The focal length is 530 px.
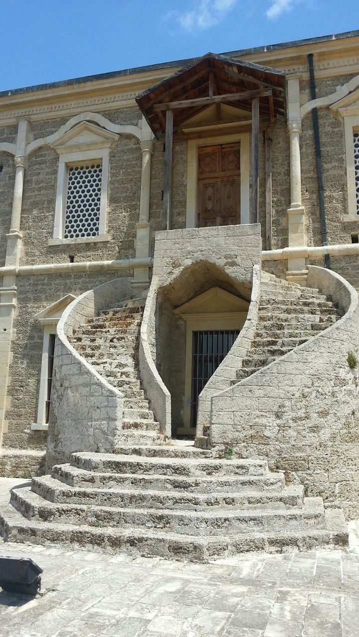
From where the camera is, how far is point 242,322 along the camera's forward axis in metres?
10.9

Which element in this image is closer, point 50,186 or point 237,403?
point 237,403

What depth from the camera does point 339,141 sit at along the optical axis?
11258mm

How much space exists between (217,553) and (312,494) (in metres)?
2.30

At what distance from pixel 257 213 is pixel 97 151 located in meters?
5.05

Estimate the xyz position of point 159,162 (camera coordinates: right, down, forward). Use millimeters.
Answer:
(-467, -3618, 12344)

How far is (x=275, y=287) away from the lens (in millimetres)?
9539

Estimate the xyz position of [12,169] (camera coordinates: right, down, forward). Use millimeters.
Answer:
(-4278, -3817, 13680)

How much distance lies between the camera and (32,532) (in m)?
5.43

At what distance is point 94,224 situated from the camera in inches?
503

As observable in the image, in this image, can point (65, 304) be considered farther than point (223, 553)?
Yes

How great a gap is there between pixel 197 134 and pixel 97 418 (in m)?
7.44

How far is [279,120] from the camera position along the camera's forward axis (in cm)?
1163

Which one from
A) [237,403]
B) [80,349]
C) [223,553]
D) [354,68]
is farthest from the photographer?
[354,68]

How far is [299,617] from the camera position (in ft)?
11.9

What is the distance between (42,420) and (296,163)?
25.5 feet

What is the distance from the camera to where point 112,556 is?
197 inches

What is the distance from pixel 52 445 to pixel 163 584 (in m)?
4.57

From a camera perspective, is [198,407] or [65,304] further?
[65,304]

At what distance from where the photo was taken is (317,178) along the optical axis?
11.2 metres

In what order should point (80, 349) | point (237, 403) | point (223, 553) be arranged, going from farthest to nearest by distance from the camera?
1. point (80, 349)
2. point (237, 403)
3. point (223, 553)

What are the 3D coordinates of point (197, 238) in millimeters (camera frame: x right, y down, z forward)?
(332, -1459, 9727)

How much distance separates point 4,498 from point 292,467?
171 inches
